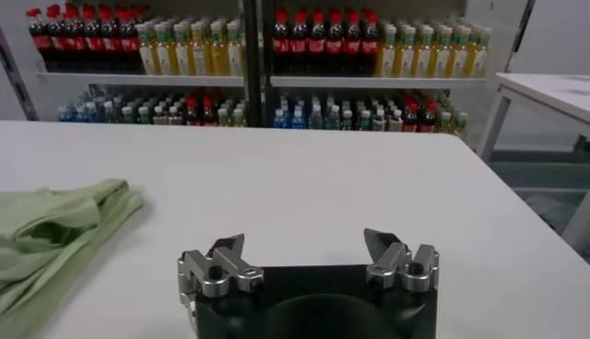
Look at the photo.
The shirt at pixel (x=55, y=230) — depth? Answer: That's 34.3 cm.
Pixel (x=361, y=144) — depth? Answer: That's 57.2 cm.
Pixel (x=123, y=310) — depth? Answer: That's 27.2 cm.
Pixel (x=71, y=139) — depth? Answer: That's 56.2 cm.
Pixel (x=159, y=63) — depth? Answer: That's 125.1 cm.
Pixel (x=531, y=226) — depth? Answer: That's 38.4 cm.
